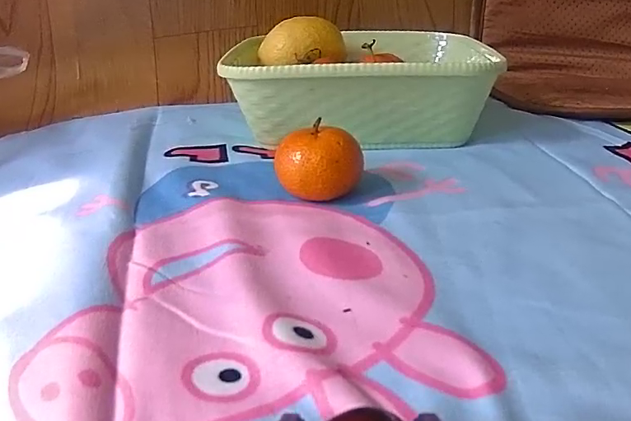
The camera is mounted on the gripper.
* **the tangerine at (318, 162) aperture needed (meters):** 0.041
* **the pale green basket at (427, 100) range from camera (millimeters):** 338
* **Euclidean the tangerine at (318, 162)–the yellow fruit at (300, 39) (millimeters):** 174
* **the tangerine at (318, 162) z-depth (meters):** 0.278
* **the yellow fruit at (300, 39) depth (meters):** 0.405
